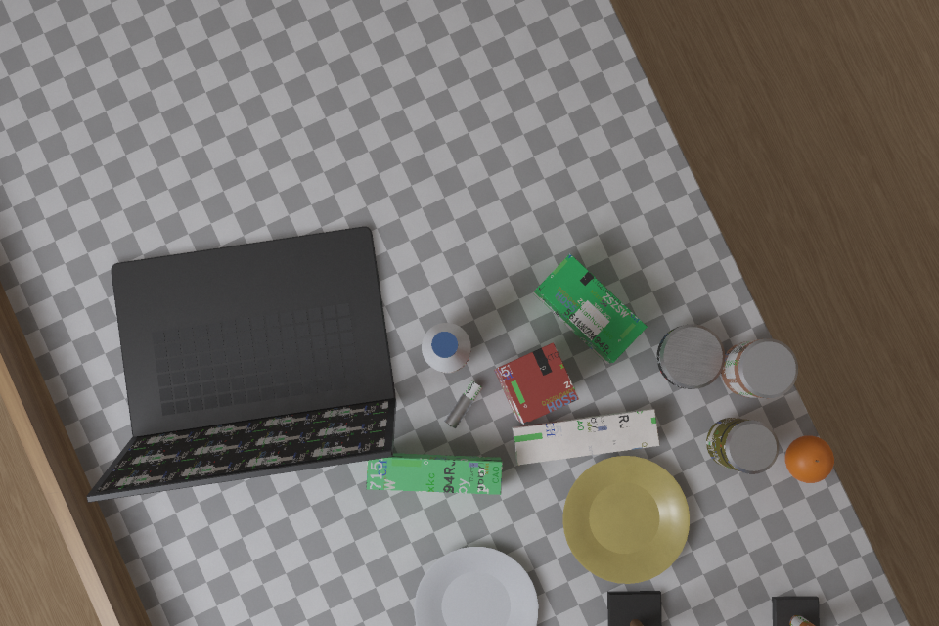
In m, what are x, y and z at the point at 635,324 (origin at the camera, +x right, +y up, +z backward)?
(0.210, -0.014, -1.468)

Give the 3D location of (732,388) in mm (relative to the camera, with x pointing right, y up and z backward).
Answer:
(344, -99, -1515)

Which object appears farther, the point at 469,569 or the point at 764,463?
the point at 469,569

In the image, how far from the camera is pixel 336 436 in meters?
1.395

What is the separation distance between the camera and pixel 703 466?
5.030ft

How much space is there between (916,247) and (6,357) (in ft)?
5.364

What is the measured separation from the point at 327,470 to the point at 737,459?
53.1cm

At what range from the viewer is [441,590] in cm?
151.6

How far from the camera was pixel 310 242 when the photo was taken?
153.9 centimetres

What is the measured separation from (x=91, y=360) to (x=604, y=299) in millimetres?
684

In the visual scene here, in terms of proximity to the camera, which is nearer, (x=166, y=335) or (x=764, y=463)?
(x=764, y=463)

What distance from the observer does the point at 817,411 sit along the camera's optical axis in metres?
2.192

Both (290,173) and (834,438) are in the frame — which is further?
(834,438)

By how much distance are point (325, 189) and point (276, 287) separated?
147 mm

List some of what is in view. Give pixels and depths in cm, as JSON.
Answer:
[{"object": "can", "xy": [742, 445], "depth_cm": 141.3}, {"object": "battery", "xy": [463, 404], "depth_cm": 152.0}]

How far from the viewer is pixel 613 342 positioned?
1467mm

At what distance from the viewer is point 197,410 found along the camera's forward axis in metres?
1.524

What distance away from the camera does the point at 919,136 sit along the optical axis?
2.225 m
